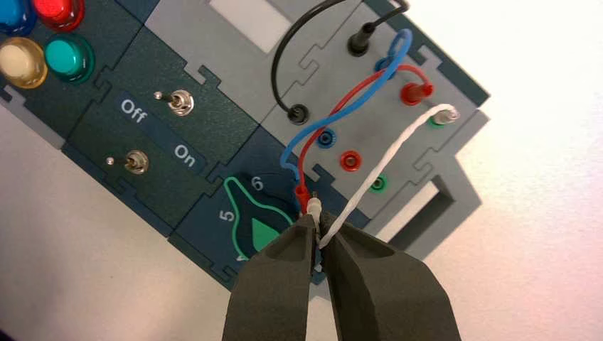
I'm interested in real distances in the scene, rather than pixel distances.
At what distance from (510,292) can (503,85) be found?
0.203 metres

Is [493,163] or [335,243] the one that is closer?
[335,243]

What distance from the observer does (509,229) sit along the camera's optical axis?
289mm

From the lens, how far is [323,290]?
8.59 inches

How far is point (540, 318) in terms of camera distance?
0.992 ft

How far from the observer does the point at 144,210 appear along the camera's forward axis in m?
0.217

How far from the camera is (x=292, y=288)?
72 mm

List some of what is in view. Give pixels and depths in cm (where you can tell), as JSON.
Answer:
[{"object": "loose red plug", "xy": [302, 192]}, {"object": "green knob", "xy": [259, 228], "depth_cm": 19.1}, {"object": "white wire", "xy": [388, 153]}, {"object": "free green socket", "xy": [377, 184]}]

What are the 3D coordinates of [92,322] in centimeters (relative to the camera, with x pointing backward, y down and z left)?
(-33.8, 17.3, 23.4)

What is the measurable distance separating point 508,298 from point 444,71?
25.2 cm

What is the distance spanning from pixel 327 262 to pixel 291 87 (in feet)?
0.386

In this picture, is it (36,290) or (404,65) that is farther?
(36,290)

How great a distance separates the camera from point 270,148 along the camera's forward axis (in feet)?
0.665

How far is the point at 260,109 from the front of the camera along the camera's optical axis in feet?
0.651

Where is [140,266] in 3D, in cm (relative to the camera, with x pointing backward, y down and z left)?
(-32.1, 10.4, 17.0)

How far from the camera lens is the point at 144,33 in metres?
0.195

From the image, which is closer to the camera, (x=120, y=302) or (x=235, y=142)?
(x=235, y=142)

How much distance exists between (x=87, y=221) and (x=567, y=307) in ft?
1.629
